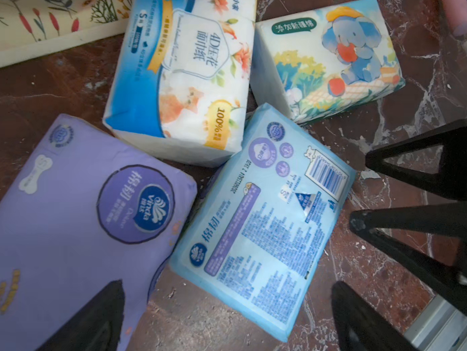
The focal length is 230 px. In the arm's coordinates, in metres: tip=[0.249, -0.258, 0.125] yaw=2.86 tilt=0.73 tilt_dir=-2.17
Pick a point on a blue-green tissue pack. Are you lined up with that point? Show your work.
Blue-green tissue pack: pixel (263, 218)
Spot straight below the gripper: (207, 267)
Error right in the image ≈ 0.040 m
Error up in the image ≈ 0.029 m
Image right, in the arm's axes = (cos(yaw), sin(yaw)) = (cos(2.86), sin(2.86)) = (-0.961, 0.278)
Image up, in the arm's axes = (-sin(yaw), cos(yaw)) = (-0.278, -0.961)
Move = error right · image right + error up · image up = 0.040 · (-0.961, 0.278) + 0.029 · (-0.278, -0.961) = (-0.047, -0.017) m
Goal = tip + move = (0.249, -0.258) + (-0.047, -0.017) = (0.202, -0.275) m
Length of the move = √((-0.047)² + (-0.017)²) = 0.050 m
Lined up (within 0.02 m)? 0.050 ≥ 0.02, so no
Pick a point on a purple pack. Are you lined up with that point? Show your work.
Purple pack: pixel (75, 242)
Spot straight below the gripper: (207, 267)
Error right in the image ≈ -0.077 m
Error up in the image ≈ 0.017 m
Image right, in the arm's axes = (cos(yaw), sin(yaw)) = (cos(2.86), sin(2.86)) = (-0.961, 0.278)
Image up, in the arm's axes = (-sin(yaw), cos(yaw)) = (-0.278, -0.961)
Move = error right · image right + error up · image up = -0.077 · (-0.961, 0.278) + 0.017 · (-0.278, -0.961) = (0.069, -0.038) m
Goal = tip + move = (0.249, -0.258) + (0.069, -0.038) = (0.318, -0.296) m
Length of the move = √(0.069² + (-0.038)²) = 0.079 m
Lined up (within 0.02 m)? 0.079 ≥ 0.02, so no
